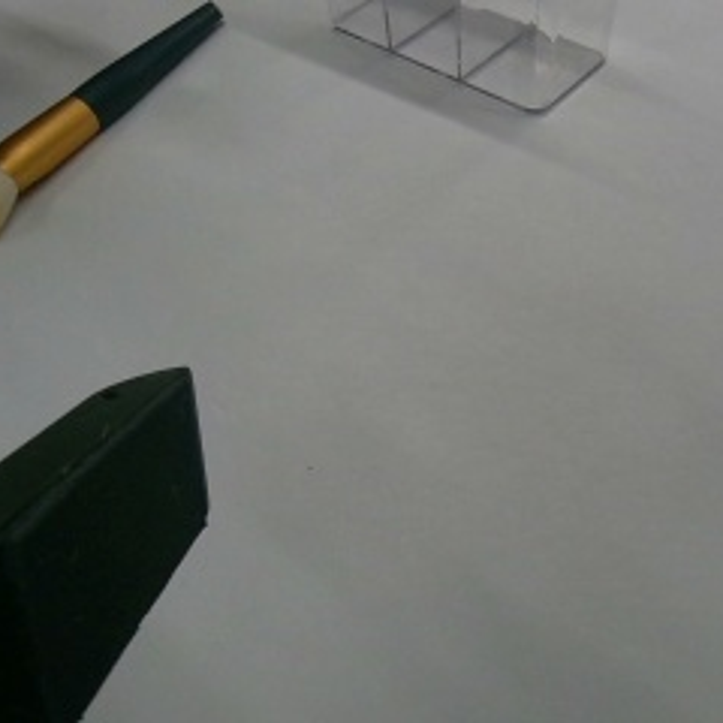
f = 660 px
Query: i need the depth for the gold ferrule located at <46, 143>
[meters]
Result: 0.257 m
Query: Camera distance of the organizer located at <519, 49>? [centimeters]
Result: 25.8 cm
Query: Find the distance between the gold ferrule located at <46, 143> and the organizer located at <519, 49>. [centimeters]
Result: 19.0 cm
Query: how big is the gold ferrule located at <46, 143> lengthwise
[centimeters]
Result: 4.2 cm
